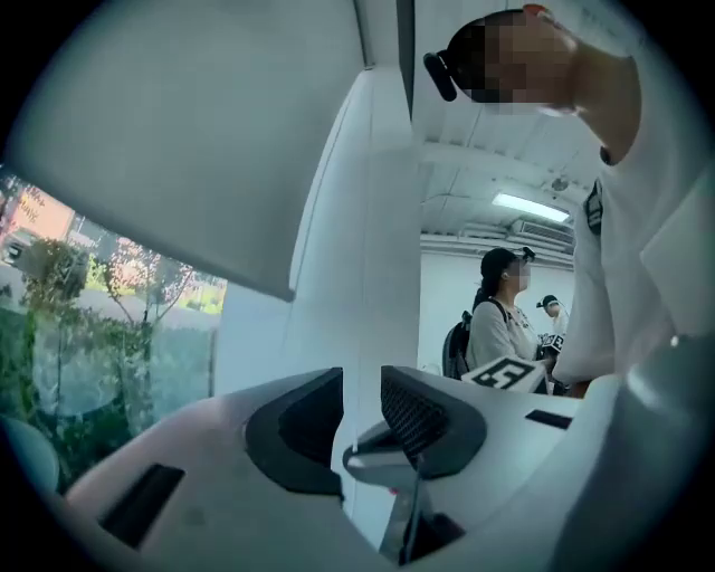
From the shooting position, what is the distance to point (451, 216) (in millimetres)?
2447

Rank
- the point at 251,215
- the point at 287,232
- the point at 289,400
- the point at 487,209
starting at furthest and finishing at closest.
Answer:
the point at 487,209, the point at 287,232, the point at 251,215, the point at 289,400

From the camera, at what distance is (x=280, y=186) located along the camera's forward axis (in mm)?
203

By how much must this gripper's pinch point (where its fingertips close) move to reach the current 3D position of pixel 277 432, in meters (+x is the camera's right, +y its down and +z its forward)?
(-0.037, -0.001, -0.065)

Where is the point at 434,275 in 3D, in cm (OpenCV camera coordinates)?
(131.0, -17.8, 284.6)

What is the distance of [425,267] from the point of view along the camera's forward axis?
2.909m

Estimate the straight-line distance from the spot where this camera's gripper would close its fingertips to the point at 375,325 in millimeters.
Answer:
134

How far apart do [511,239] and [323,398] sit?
3.504 meters

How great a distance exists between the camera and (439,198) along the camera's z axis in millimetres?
2120

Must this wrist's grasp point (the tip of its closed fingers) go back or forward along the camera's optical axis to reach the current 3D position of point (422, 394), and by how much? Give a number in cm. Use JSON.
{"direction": "back", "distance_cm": 4.6}

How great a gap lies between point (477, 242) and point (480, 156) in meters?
1.457

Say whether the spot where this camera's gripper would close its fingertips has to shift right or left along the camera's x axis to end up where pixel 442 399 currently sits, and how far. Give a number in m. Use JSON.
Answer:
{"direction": "right", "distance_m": 0.026}

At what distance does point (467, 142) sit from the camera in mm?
1200

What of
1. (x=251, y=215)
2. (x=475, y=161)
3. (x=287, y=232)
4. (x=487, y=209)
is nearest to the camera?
(x=251, y=215)

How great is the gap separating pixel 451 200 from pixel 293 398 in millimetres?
2758

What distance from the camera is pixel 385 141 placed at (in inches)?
13.10

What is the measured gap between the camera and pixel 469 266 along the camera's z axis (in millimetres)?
2797

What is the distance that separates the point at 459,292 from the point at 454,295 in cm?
12.6

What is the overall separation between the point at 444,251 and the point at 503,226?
3.886 ft

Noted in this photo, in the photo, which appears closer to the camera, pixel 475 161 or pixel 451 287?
pixel 475 161

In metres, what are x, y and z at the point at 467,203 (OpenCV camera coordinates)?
(1.574, -1.197, 2.092)

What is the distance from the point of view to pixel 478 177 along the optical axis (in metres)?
1.590

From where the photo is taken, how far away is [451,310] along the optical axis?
262.4 centimetres

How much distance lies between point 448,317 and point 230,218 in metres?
2.995

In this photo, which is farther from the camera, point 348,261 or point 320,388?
point 348,261

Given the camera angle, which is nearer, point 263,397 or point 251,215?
point 263,397

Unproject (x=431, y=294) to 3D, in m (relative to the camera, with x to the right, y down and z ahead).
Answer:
(1.226, 0.154, 2.756)
